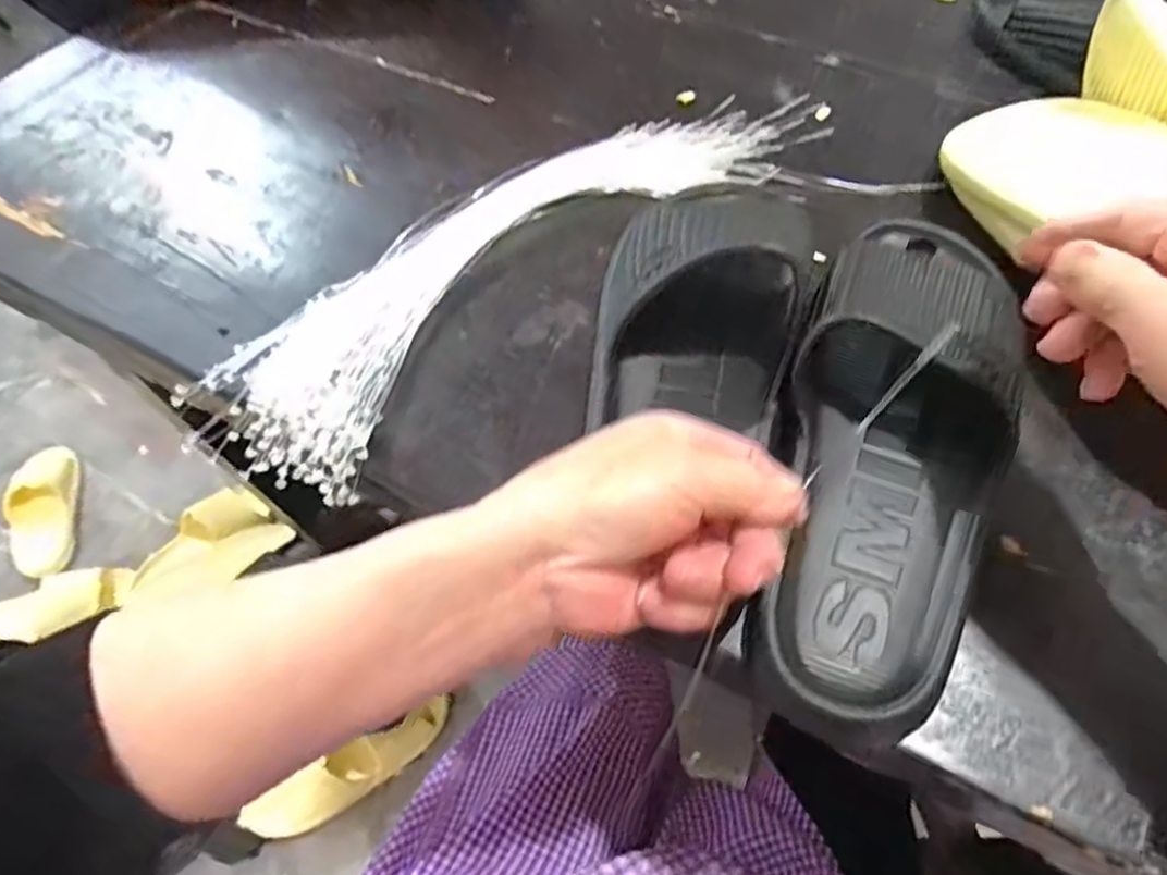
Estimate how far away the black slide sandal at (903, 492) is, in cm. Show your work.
Endpoints: (949, 254), (809, 732)
Actual size: about 22.5 cm
Apparent size = sqrt((949 - 809)^2 + (732 - 254)^2) = 498 px
Focal length: about 730 px
Distance = focal length * actual size / apparent size = 730 * 22.5 / 498 = 33.0 cm
